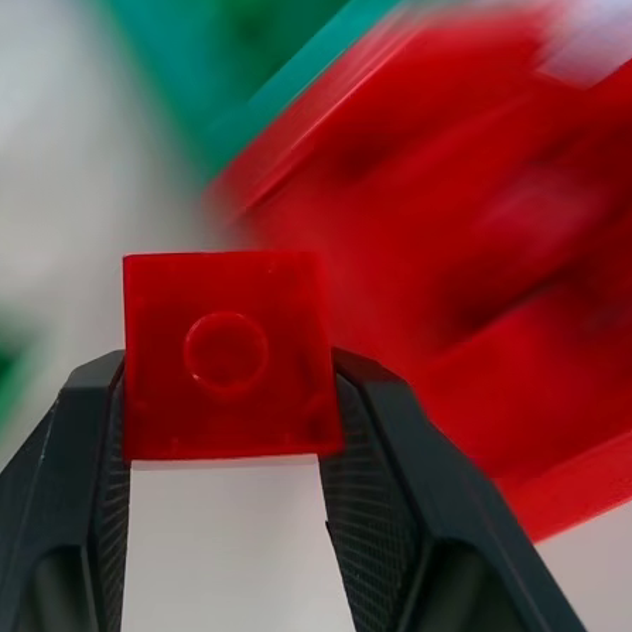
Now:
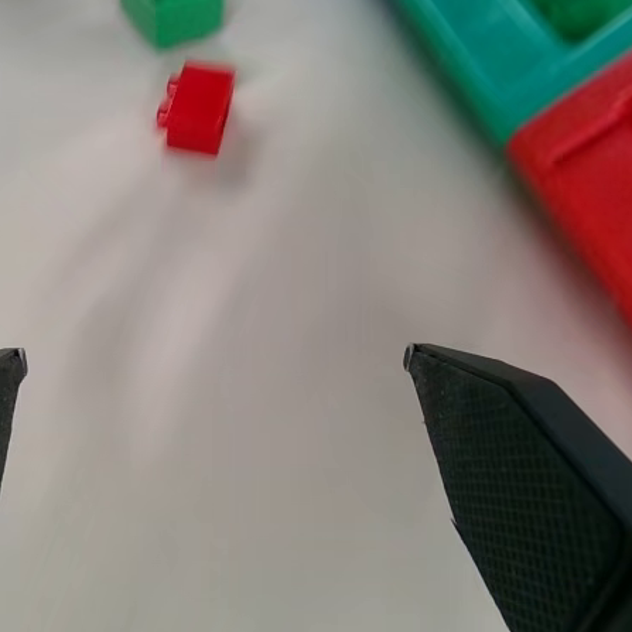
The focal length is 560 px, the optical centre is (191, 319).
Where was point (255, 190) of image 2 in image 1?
out of view
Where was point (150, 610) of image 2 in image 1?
out of view
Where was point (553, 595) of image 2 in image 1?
on the gripper
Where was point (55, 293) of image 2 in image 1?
out of view
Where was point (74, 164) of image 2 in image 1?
out of view
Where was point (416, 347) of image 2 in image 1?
on the gripper
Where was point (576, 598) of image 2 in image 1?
on the gripper
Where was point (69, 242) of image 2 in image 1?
out of view
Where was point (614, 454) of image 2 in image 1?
on the gripper
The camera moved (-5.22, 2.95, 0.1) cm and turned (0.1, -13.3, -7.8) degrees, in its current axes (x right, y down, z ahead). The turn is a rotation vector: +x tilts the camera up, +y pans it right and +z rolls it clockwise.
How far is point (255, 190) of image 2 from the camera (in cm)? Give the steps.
Match in image 1: out of view, so can't triangulate
Depth by eye ≈ 18.6 cm
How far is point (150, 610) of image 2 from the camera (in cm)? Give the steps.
Match in image 1: out of view, so can't triangulate
Depth by eye ≈ 12.6 cm
